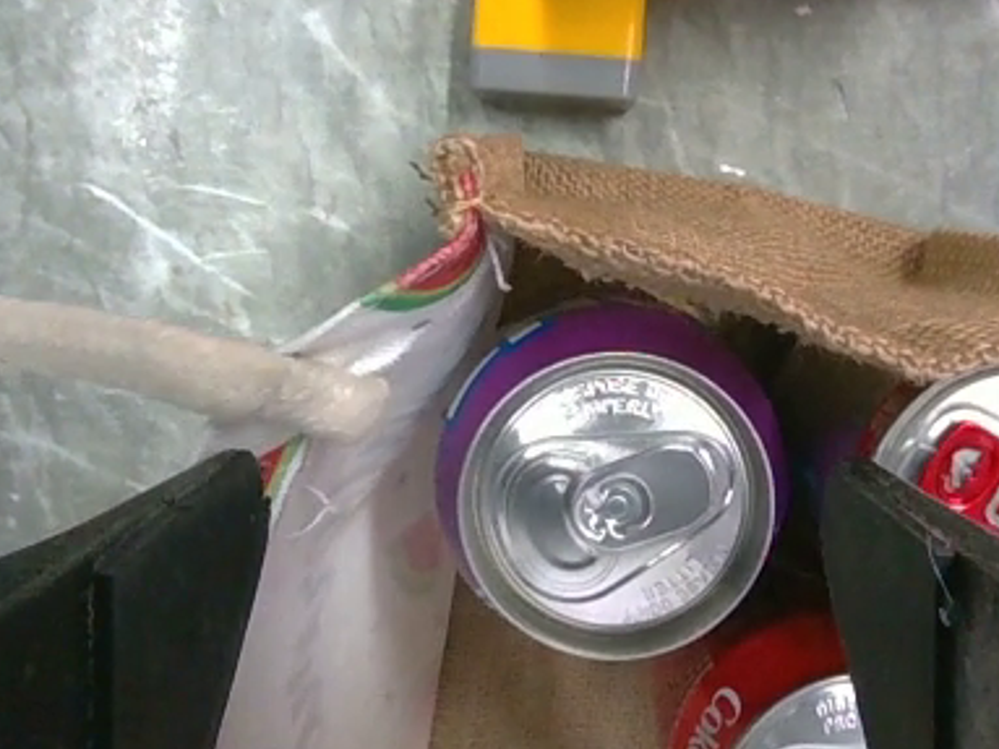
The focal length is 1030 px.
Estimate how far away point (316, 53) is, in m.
0.28
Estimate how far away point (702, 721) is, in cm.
19.1
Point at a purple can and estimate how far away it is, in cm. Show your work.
Location: (611, 481)
Endpoints: (504, 614), (721, 342)
Size in the image = sqrt((721 - 504)^2 + (614 - 342)^2) = 348 px
Physical size: about 6.0 cm
Distance from the camera = focal length * physical size / size in the image = 1030 * 6.0 / 348 = 17.8 cm
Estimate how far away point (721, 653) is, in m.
0.20
